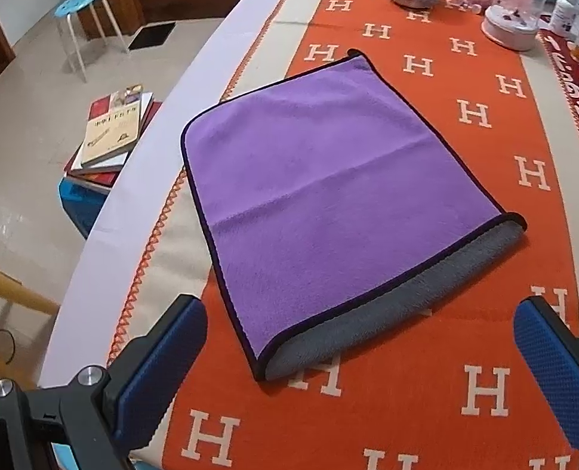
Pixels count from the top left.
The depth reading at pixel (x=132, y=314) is 34.3 cm.
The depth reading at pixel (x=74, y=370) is 31.8 cm.
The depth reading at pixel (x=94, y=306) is 35.1 cm.
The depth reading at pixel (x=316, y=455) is 26.6 cm.
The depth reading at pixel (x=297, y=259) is 34.9 cm.
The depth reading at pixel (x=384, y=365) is 29.6 cm.
